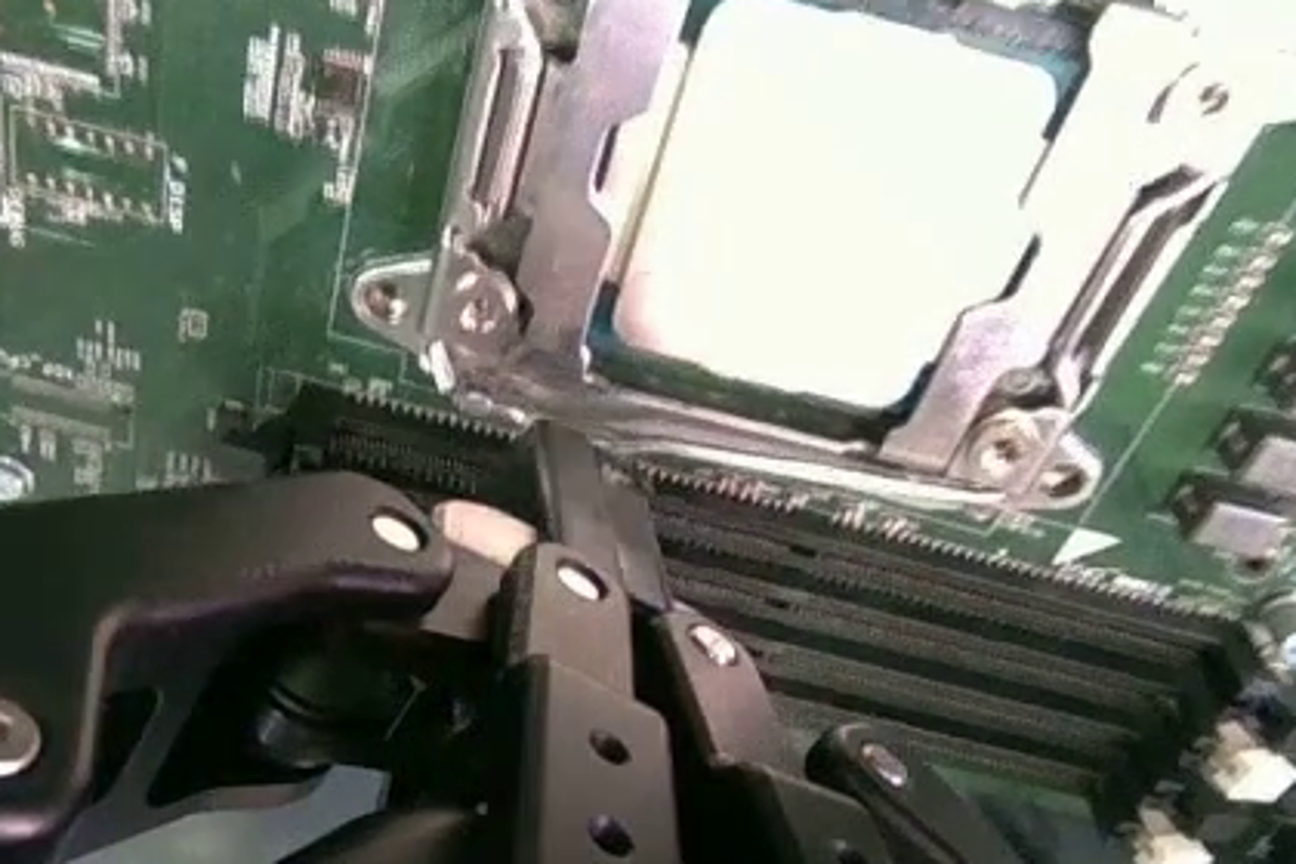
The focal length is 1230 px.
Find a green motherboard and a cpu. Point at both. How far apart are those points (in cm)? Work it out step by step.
Green motherboard: pixel (91, 106), depth: about 15.2 cm
Cpu: pixel (834, 195), depth: about 13.9 cm
Offset across the image: about 9.0 cm
Depth offset = 15.2 - 13.9 = 1.3 cm
Distance = sqrt(offset across the image^2 + depth offset^2) = sqrt(9.0^2 + 1.3^2) = 9.1 cm
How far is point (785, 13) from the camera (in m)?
0.128
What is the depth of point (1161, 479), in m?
0.166
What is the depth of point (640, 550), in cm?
14.2
